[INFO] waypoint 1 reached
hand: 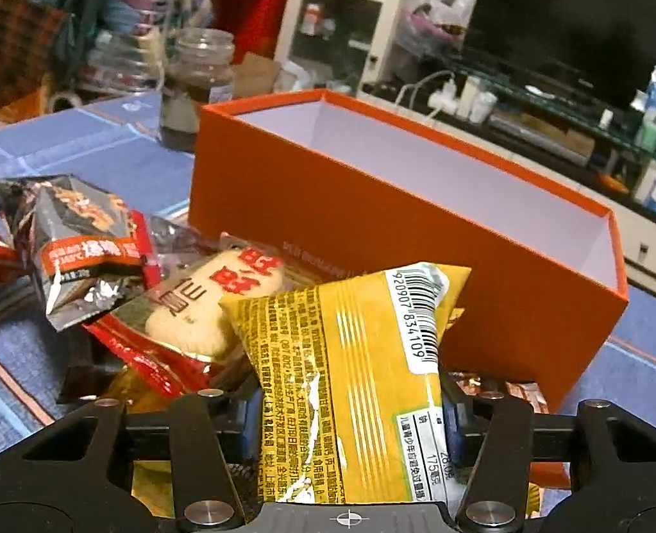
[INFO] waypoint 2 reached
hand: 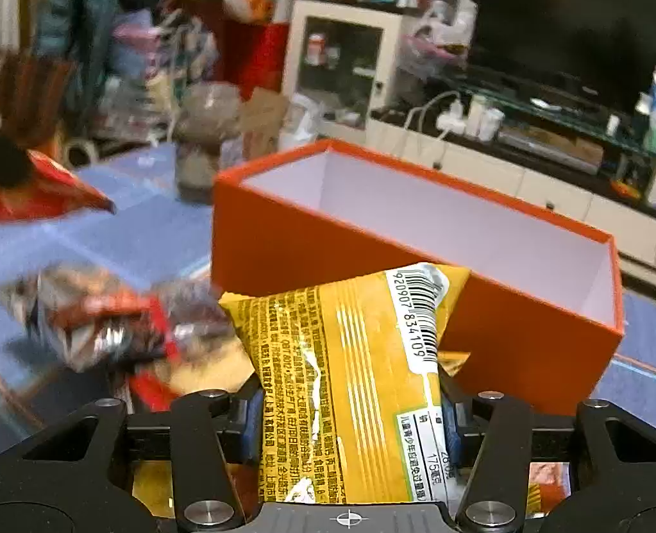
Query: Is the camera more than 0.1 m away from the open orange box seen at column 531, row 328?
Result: Yes
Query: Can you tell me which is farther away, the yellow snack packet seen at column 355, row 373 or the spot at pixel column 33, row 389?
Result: spot at pixel column 33, row 389
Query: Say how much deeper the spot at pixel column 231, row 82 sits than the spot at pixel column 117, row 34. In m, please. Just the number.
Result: 0.59
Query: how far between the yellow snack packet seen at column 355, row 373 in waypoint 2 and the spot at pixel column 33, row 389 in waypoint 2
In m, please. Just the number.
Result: 0.25
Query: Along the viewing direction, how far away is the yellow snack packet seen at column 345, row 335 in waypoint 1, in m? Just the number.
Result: 0.12
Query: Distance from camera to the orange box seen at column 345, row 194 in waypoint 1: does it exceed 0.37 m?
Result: No
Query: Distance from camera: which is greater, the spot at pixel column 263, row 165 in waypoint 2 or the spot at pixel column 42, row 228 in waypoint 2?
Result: spot at pixel column 42, row 228 in waypoint 2
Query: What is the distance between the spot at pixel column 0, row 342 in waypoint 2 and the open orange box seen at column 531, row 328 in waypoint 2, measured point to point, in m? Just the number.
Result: 0.36
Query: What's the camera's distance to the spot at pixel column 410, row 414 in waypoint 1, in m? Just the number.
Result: 0.11
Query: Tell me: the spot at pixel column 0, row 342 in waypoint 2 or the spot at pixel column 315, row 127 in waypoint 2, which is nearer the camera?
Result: spot at pixel column 0, row 342 in waypoint 2
